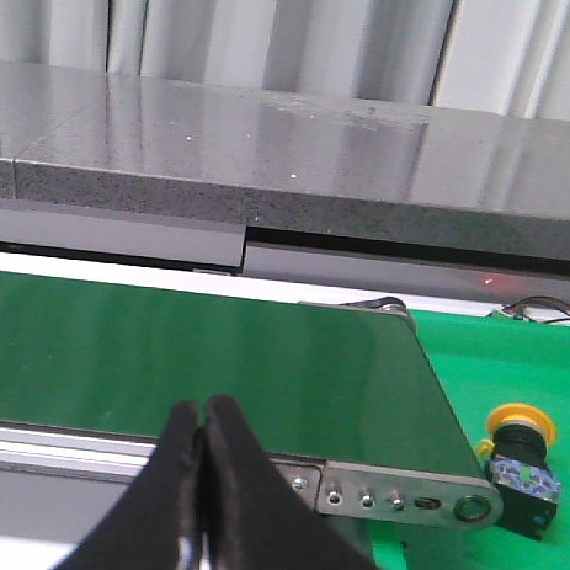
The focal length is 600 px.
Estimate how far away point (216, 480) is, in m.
0.09
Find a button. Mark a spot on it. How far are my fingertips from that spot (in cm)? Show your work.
Where the fingertips would meet: pixel (214, 447), depth ≈ 11.7 cm
Button: pixel (520, 458), depth ≈ 34.6 cm
Forward = object depth - fingertip depth = 34.6 - 11.7 = 22.9 cm
Right of the fingertips ≈ 17.9 cm
Down from the fingertips ≈ 6.8 cm
Total distance = √(forward² + right² + down²) = √(22.9² + 17.9² + 6.8²) = 29.9 cm
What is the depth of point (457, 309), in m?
0.58
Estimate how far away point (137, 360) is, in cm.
33.3
